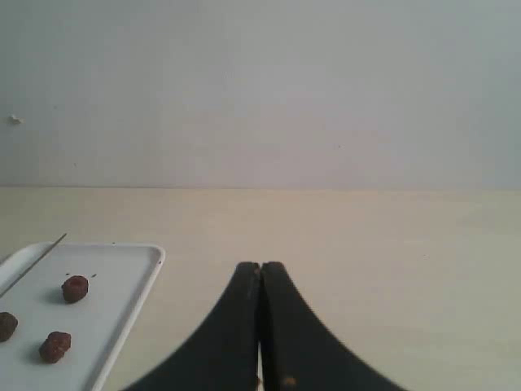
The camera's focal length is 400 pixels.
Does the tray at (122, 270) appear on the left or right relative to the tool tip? left
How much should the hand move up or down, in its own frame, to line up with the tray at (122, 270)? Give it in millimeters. 199 millimetres down
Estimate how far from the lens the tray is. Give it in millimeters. about 484 millimetres
